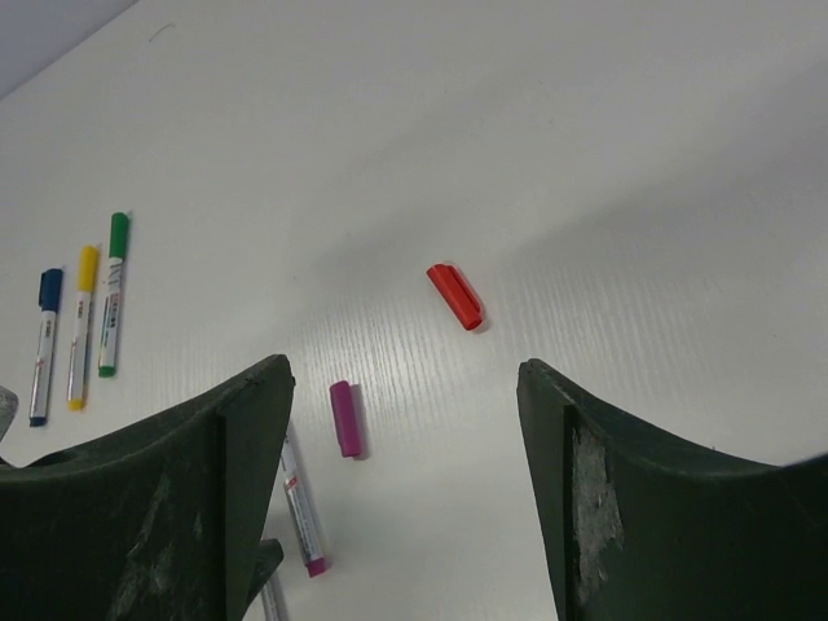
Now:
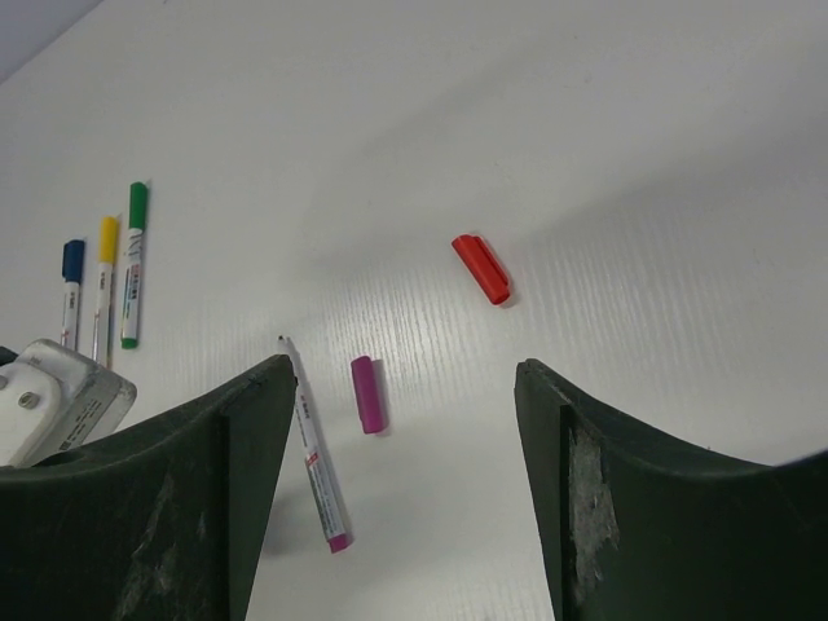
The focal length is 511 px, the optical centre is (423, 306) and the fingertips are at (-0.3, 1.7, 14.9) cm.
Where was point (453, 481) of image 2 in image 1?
[430, 503]
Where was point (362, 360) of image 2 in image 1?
[341, 385]
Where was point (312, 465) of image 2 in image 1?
[291, 489]
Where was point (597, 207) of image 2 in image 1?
[562, 238]
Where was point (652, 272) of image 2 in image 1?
[613, 298]
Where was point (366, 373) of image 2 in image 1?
[345, 397]
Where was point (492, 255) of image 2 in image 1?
[465, 283]
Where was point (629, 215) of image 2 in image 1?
[592, 245]
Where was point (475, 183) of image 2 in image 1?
[449, 214]
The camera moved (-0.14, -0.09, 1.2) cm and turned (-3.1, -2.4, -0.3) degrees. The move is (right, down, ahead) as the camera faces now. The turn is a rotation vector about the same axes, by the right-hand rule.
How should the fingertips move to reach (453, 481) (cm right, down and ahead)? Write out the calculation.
Same point in image 1: (430, 503)
Lens distortion: small
With the camera's turn undone = (430, 503) rotated by (3.1, 2.4, 0.3) degrees = (450, 472)
Parallax in y = 472 - 481 = -9 px, too small to triangulate
Depth by eye: about 25.6 cm
Right of the camera = (x - centre x) * depth / focal length = (453 - 423) * 25.6 / 511 = 1.5 cm
Down from the camera = (y - centre y) * depth / focal length = (481 - 306) * 25.6 / 511 = 8.8 cm
From the fingertips = (right, down, depth) - fingertips = (1.5, 8.8, 25.6) - (-0.3, 1.7, 14.9) = (1.8, 7.1, 10.7) cm
Between the fingers? no
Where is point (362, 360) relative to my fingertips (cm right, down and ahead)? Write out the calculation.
Same point in image 1: (341, 385)
Lens distortion: small
With the camera's turn undone = (341, 385) rotated by (3.1, 2.4, 0.3) degrees = (363, 356)
Parallax in y = 356 - 360 = -4 px, too small to triangulate
Depth by eye: about 28.5 cm
Right of the camera = (x - centre x) * depth / focal length = (362 - 423) * 28.5 / 511 = -3.4 cm
Down from the camera = (y - centre y) * depth / focal length = (360 - 306) * 28.5 / 511 = 3.0 cm
From the fingertips = (right, down, depth) - fingertips = (-3.4, 3.0, 28.5) - (-0.3, 1.7, 14.9) = (-3.1, 1.3, 13.6) cm
Between the fingers? no
